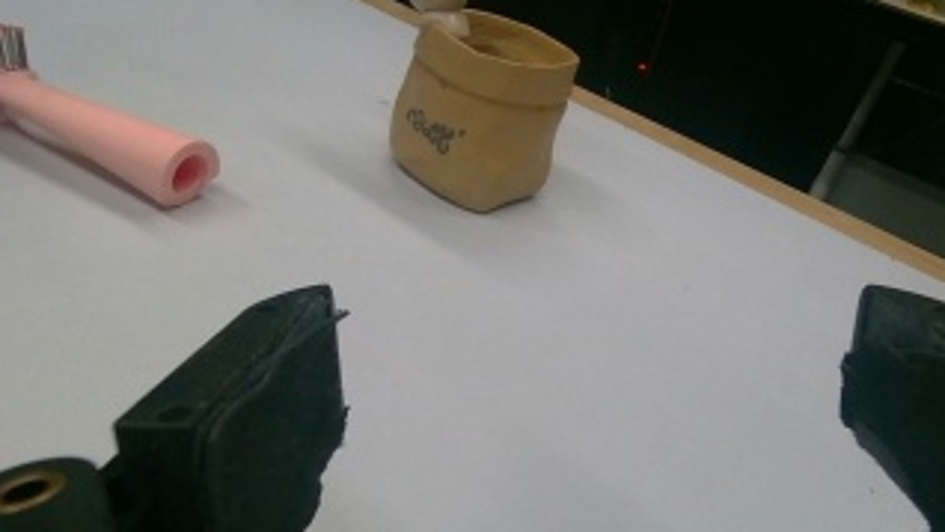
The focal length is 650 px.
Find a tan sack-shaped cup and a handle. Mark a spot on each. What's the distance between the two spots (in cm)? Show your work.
Tan sack-shaped cup: at (485, 90), depth ~ 28.4 cm
Handle: at (167, 164), depth ~ 24.6 cm
Offset across the image ~ 12.5 cm
Depth offset = 28.4 - 24.6 = 3.8 cm
Straight-line distance = sqrt(offset across the image**2 + depth offset**2) = sqrt(12.5**2 + 3.8**2) = 13.1 cm
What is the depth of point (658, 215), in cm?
36.7
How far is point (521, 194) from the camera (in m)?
0.329
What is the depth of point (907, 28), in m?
0.981
